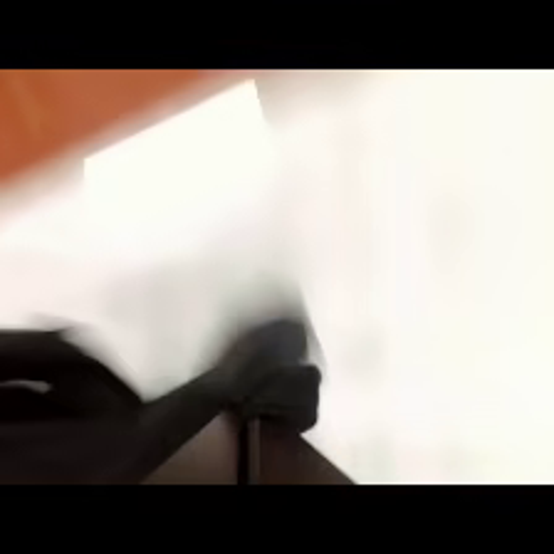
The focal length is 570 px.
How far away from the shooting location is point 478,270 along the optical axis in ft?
1.367

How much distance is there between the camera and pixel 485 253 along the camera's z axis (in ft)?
1.357

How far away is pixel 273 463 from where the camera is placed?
14.4 cm
